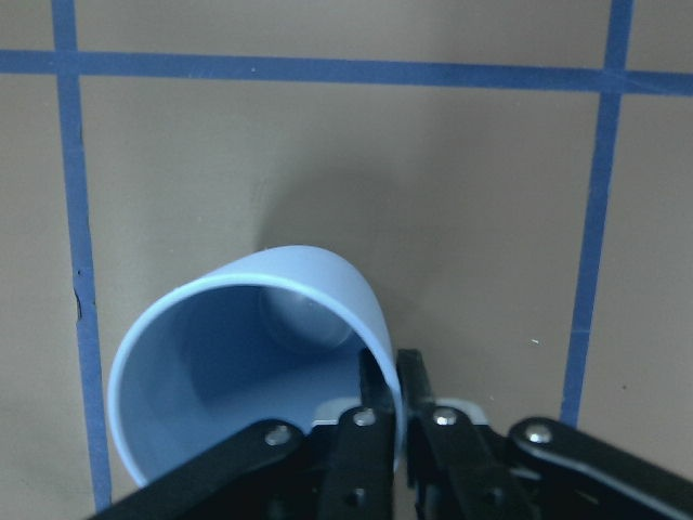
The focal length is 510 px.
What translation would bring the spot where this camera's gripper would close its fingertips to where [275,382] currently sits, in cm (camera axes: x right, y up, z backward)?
(-4.5, -1.3, -5.2)

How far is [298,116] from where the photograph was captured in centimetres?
22.1

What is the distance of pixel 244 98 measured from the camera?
8.64 inches

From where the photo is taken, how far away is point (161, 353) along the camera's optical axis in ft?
0.523

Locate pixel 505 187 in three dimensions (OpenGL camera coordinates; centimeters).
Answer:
(6.8, 3.2, -23.0)

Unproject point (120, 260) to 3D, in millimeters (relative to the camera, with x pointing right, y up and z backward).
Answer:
(-109, -1, -235)

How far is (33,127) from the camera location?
221 mm

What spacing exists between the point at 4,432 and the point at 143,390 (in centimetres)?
16.1

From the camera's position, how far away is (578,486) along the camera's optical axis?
0.095 metres

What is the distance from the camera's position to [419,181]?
0.750 feet

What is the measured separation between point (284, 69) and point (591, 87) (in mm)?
134

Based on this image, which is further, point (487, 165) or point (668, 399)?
point (668, 399)

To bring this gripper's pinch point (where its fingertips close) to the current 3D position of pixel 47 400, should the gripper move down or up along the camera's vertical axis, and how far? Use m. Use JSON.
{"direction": "down", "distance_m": 0.032}

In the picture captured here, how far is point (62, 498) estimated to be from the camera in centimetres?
26.3

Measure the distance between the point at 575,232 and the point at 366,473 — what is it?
0.185m

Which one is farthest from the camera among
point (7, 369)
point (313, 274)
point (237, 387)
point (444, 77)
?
point (7, 369)

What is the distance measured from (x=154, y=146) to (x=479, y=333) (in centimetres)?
17.3

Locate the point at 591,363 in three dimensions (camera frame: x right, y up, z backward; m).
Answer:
(0.117, -0.052, -0.250)

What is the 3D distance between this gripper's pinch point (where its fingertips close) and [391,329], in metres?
0.085

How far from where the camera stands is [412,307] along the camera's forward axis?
242mm

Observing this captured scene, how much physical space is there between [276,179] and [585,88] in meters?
0.141

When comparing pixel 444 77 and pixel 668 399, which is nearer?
pixel 444 77

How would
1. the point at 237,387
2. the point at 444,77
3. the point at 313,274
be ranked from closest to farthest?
the point at 313,274
the point at 237,387
the point at 444,77

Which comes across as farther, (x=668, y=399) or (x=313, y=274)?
(x=668, y=399)

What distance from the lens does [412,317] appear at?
0.798 feet

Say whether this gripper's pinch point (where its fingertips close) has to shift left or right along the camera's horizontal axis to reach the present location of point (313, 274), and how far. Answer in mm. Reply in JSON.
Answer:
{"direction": "left", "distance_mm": 25}

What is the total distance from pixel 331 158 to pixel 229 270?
9.1cm
